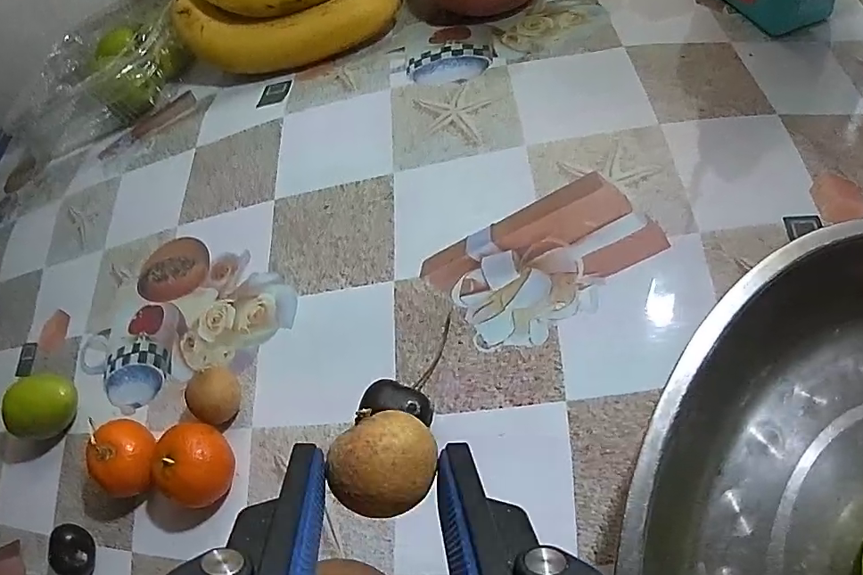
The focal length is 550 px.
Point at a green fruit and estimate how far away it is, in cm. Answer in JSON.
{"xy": [37, 405], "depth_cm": 25.5}
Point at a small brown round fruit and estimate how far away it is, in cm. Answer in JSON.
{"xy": [379, 461], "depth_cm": 11.3}
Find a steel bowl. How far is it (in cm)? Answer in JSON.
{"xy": [745, 464], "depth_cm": 15.7}
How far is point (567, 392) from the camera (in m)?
0.194
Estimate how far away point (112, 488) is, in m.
0.221
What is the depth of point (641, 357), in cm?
18.8
